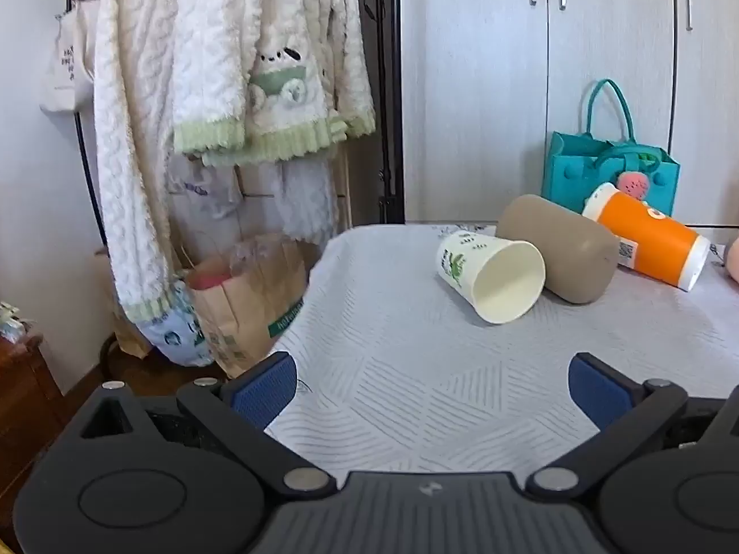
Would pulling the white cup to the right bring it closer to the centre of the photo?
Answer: no
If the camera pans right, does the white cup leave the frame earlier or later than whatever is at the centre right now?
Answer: later
